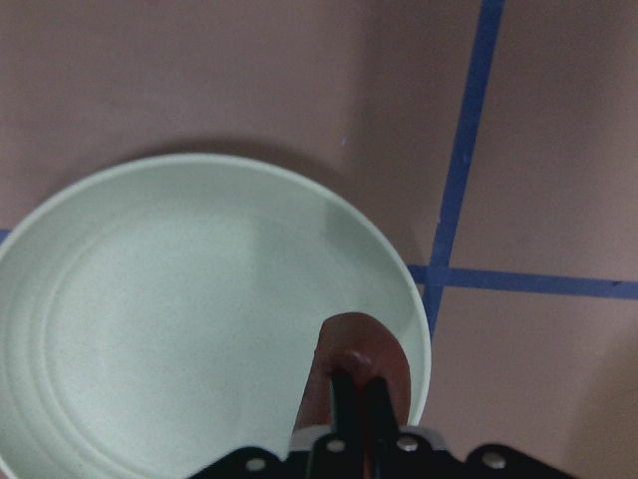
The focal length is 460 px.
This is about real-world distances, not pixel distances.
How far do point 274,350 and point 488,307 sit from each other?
11.1 centimetres

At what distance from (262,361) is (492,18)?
188 mm

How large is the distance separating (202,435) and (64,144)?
6.05 inches

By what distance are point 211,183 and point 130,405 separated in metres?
0.120

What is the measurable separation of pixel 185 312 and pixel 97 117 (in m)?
0.093

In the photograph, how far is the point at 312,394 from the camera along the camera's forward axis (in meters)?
0.159

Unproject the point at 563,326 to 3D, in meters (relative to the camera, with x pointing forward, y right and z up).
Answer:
(0.246, 0.128, -0.047)

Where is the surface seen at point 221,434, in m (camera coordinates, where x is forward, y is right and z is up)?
(0.236, -0.052, -0.100)

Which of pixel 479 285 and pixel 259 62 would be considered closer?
pixel 259 62

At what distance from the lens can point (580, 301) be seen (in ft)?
0.796

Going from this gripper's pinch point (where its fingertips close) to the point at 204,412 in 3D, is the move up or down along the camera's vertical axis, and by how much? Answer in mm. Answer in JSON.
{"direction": "down", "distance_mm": 29}

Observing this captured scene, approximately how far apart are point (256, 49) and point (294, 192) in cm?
6.1

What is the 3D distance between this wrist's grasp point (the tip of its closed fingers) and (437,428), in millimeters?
118

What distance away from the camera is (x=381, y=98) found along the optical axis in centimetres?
20.1

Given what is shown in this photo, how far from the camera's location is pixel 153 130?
194 mm

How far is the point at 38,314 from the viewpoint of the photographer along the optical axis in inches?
7.88

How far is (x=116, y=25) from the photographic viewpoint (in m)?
0.181

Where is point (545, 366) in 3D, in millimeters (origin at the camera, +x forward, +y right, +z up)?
(252, 122, -70)

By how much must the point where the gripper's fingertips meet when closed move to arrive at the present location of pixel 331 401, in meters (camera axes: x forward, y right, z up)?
(-0.017, -0.009, 0.008)

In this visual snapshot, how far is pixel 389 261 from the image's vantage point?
0.646 ft

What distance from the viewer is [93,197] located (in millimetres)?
180

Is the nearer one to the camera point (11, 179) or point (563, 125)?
point (11, 179)

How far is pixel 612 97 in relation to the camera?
213 mm

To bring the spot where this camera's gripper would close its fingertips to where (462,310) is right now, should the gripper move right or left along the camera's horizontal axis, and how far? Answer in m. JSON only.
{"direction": "right", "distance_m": 0.059}

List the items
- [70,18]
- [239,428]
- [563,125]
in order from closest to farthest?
[70,18], [563,125], [239,428]

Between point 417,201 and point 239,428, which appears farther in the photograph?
point 239,428

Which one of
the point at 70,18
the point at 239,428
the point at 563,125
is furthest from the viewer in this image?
the point at 239,428
